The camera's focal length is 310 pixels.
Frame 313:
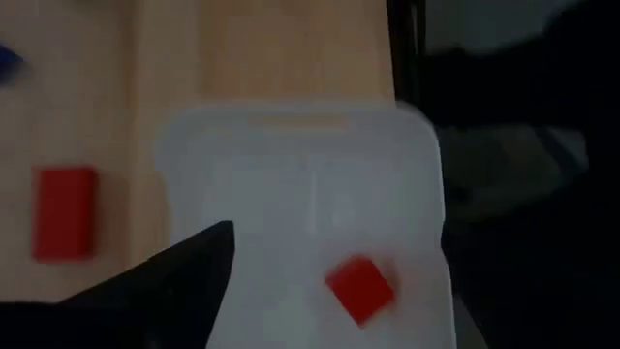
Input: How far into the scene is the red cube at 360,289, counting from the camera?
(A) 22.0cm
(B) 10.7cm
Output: A
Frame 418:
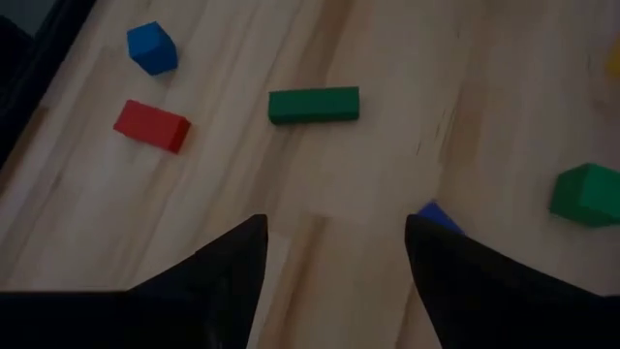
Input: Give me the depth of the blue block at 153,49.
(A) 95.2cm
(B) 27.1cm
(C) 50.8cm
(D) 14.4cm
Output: B
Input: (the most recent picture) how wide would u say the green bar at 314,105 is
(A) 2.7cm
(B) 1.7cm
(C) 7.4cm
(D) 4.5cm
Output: A
